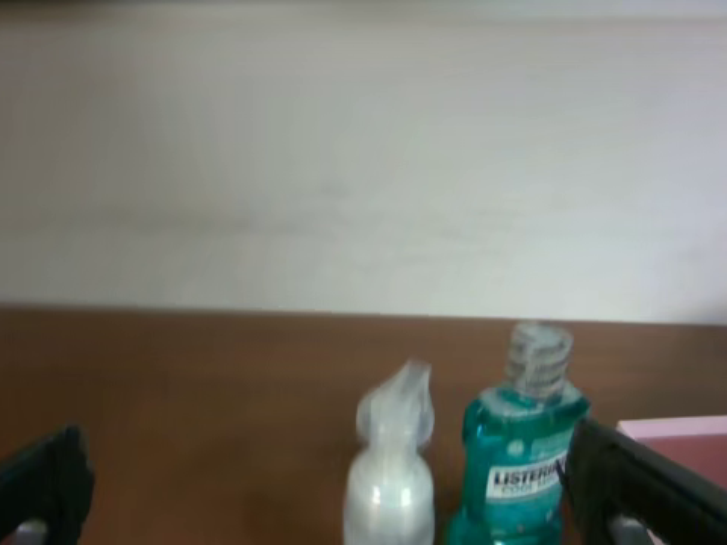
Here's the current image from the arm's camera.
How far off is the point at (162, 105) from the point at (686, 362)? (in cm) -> 67.8
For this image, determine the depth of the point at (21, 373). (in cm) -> 52.0
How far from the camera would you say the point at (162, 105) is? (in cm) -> 56.9
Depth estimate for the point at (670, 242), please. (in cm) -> 62.5
